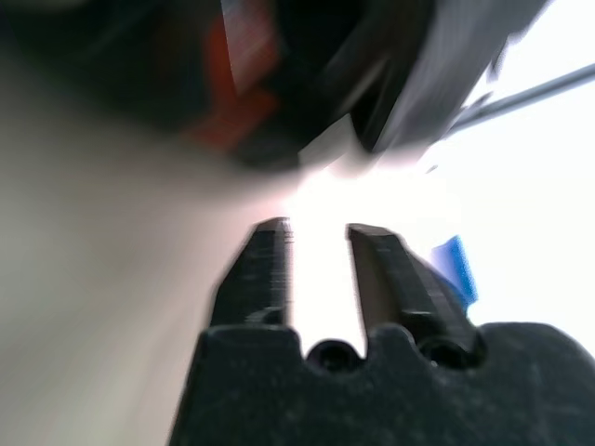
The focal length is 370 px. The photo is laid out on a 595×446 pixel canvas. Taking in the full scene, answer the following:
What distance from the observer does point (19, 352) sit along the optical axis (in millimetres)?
90

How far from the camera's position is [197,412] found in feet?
0.168

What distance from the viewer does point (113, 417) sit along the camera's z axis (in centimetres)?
10.1

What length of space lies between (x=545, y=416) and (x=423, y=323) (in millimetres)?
24

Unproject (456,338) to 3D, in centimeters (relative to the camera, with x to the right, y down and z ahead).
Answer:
(3.0, 2.2, 6.8)

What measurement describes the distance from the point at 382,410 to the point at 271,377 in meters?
0.017

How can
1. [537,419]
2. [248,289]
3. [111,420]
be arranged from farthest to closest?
[111,420] → [248,289] → [537,419]

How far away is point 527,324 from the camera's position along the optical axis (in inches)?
2.60

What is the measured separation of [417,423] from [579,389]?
0.026 meters

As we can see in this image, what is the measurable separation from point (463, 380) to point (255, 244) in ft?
0.166

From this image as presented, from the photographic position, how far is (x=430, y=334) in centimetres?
7.1

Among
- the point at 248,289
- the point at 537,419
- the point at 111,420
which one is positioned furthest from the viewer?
the point at 111,420

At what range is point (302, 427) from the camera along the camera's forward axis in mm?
49

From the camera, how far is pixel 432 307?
7.2 centimetres

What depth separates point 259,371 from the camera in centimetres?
5.7

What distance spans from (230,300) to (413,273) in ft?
0.126

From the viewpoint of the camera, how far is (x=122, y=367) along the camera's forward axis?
0.106m

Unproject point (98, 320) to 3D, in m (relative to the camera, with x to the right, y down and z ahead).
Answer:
(-0.056, 0.029, 0.105)

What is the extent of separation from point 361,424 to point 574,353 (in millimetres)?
39

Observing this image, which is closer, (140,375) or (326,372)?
(326,372)

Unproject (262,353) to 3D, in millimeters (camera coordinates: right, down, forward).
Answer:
(-5, 22, 60)

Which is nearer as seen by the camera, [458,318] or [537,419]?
[537,419]

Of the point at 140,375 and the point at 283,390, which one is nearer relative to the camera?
the point at 283,390
